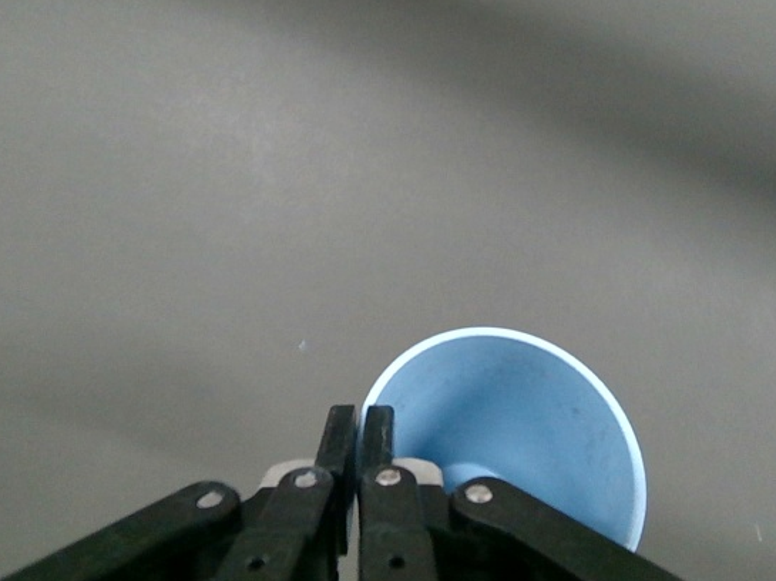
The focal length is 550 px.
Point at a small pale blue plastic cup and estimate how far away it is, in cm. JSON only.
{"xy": [496, 403], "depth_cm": 19.4}
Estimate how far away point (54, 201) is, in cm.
51.2
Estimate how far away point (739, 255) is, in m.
0.514
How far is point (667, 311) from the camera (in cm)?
51.0
